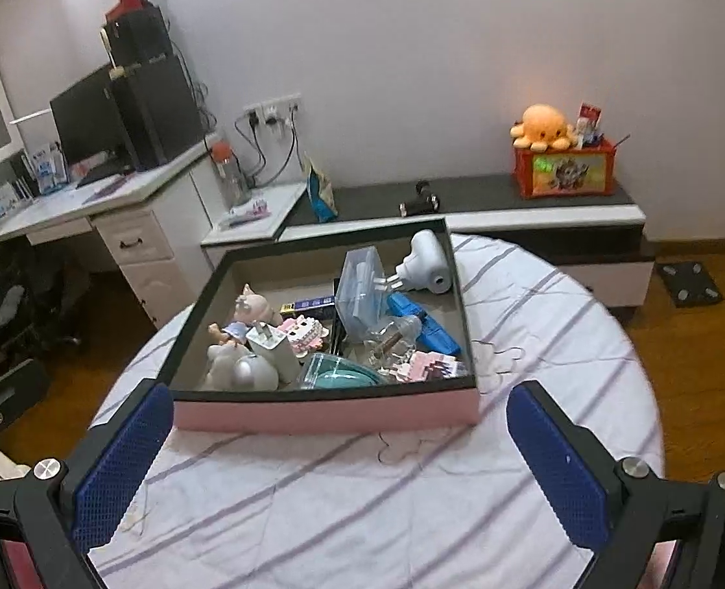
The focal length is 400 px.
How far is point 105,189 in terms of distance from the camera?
3.971 ft

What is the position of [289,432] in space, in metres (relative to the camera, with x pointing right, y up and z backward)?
(-0.061, -0.119, -0.324)

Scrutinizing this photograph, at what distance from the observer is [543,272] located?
0.42 metres

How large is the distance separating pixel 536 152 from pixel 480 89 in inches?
12.25

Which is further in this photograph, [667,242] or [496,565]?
[667,242]

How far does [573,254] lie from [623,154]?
521mm

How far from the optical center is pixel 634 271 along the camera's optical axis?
3.436 ft

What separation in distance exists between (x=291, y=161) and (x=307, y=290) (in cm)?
113.2

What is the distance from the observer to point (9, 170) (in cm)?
167.3

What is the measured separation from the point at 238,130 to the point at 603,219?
1329 millimetres

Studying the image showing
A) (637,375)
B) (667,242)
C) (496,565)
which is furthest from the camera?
(667,242)

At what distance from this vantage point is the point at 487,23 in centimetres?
103.0

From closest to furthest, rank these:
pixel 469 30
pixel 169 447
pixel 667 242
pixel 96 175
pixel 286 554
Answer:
pixel 286 554, pixel 169 447, pixel 469 30, pixel 667 242, pixel 96 175

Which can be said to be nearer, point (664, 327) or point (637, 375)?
point (637, 375)

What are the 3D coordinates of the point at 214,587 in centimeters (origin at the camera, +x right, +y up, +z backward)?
(-10.1, -21.4, -21.7)

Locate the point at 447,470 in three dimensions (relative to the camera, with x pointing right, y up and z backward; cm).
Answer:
(6.4, -13.0, -27.2)

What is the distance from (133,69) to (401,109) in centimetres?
93.6

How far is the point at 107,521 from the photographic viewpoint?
2.53 inches

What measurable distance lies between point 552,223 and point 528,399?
3.555 ft

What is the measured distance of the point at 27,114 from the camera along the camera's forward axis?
151.5 cm

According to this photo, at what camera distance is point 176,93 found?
121.1 centimetres

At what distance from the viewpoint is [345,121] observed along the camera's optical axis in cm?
134.1
